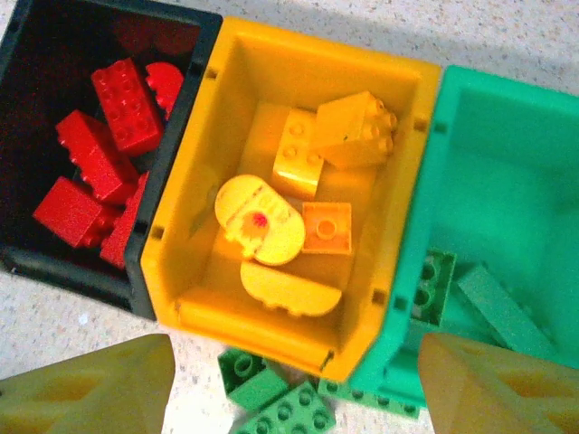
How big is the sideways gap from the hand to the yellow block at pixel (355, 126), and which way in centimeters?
right: 4
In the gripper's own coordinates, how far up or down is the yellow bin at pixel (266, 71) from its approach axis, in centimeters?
up: 6
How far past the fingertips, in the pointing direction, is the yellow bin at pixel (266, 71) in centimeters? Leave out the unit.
17
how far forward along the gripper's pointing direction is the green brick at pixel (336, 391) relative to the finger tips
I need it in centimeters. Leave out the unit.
8
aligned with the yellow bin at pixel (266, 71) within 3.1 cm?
no
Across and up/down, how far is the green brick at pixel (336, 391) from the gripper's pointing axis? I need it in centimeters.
right: 3, down: 12
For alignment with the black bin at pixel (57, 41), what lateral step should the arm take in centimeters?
left: 15
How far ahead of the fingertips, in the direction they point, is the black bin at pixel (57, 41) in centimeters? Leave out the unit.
18
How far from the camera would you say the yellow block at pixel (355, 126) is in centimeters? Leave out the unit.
21
